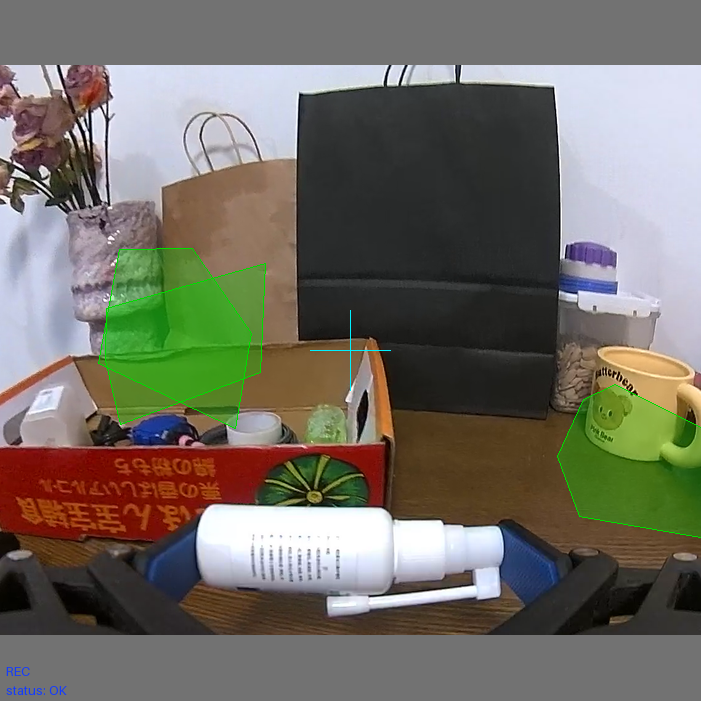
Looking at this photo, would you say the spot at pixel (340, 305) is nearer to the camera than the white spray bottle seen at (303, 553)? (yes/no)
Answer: No.
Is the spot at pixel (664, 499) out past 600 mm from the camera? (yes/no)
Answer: No.
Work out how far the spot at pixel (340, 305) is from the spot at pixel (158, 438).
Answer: ~214 mm.
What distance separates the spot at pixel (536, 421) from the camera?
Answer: ~412 mm.
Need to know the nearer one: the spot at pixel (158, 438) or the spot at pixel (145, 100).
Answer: The spot at pixel (158, 438).
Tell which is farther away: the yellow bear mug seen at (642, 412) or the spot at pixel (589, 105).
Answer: The spot at pixel (589, 105).
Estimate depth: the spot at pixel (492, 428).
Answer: ~399 mm.
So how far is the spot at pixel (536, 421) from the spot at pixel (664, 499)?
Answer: ~161 mm.
